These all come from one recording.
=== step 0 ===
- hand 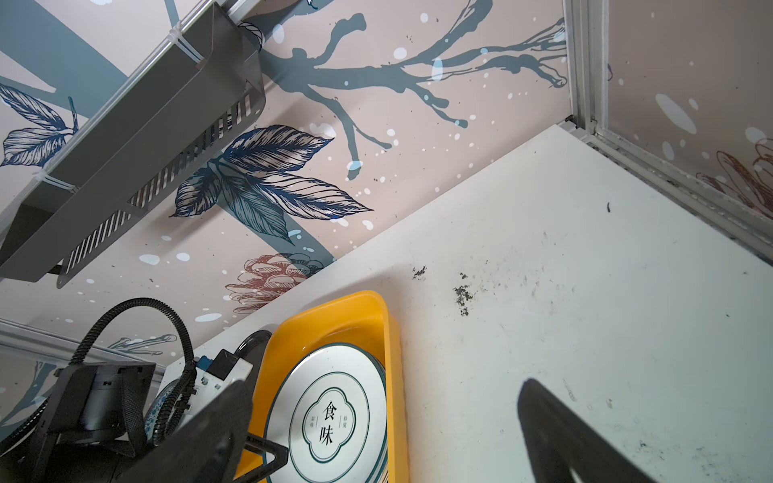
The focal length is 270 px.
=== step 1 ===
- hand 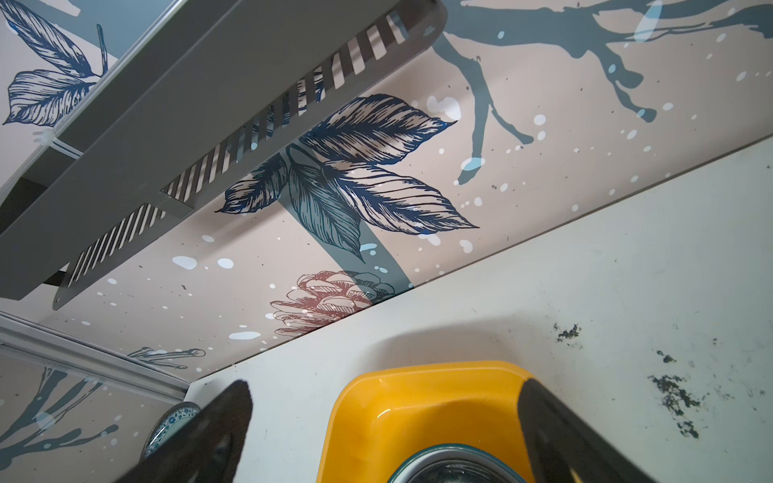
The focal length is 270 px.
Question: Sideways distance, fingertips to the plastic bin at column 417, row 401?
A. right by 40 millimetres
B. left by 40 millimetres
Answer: A.

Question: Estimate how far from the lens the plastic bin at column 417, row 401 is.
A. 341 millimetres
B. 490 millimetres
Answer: A.

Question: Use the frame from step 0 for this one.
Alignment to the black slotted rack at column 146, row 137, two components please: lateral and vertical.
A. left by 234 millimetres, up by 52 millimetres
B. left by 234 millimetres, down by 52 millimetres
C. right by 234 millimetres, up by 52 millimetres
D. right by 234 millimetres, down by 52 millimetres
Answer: A.

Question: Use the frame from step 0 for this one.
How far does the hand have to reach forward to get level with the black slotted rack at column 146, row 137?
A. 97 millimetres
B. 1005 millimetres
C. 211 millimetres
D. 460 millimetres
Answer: C.

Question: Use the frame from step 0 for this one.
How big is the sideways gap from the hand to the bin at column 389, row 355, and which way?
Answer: Right by 5 millimetres

